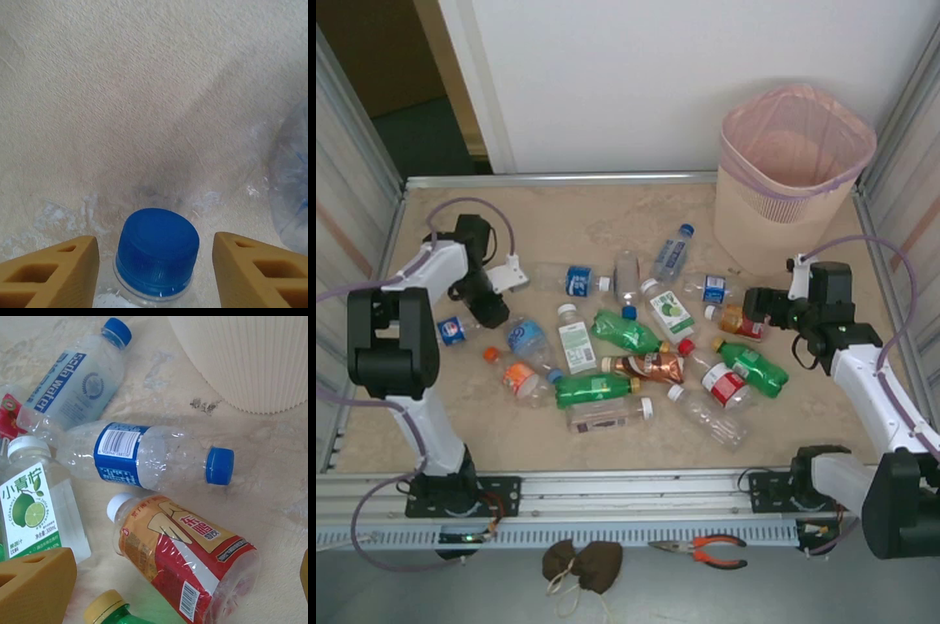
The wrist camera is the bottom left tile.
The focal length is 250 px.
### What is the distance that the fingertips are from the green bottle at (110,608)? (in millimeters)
125 millimeters

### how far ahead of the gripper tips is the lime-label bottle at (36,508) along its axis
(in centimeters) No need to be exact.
12 centimeters

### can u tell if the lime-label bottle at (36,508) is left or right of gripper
left

